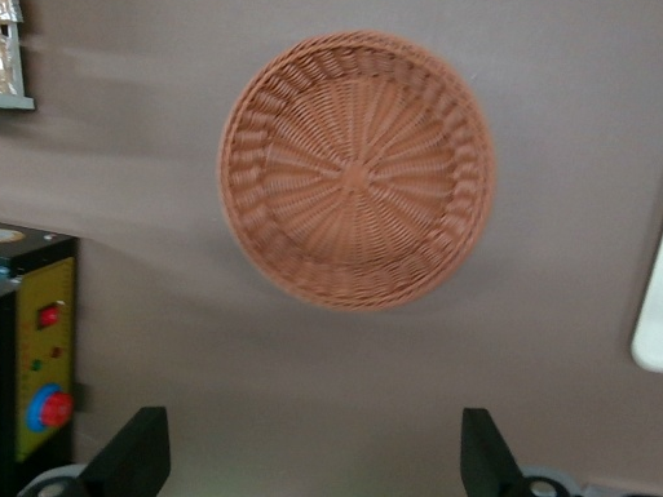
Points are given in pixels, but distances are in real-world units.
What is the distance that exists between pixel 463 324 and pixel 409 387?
0.357 ft

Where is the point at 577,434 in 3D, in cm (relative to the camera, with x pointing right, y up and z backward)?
(31.5, -23.9, -62.0)

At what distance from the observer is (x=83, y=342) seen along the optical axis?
0.675 meters

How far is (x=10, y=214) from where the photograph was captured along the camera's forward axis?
2.123 ft

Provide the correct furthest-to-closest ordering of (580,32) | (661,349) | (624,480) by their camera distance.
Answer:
(624,480), (661,349), (580,32)

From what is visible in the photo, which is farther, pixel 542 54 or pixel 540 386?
pixel 540 386

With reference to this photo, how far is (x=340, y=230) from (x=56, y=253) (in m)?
0.334

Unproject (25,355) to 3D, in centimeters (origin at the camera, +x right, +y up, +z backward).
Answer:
(-34.0, -12.0, -57.1)

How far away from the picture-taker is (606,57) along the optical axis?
52.4 centimetres

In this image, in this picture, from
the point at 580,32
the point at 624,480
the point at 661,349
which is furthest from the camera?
the point at 624,480

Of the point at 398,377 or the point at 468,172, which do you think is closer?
the point at 468,172

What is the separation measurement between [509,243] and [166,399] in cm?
49.0

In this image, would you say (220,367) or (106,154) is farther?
(220,367)

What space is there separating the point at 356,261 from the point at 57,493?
49.6 centimetres

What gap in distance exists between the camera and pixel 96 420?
69.9 centimetres

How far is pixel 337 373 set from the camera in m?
0.642

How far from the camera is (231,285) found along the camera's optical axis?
0.634 m

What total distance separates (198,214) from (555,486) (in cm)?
56.5

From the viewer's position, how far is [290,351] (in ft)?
2.111

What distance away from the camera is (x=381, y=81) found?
0.545m

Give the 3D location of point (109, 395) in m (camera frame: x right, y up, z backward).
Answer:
(-0.300, -0.200, -0.689)

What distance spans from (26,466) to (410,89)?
2.055 feet

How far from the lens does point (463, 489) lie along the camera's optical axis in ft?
2.155
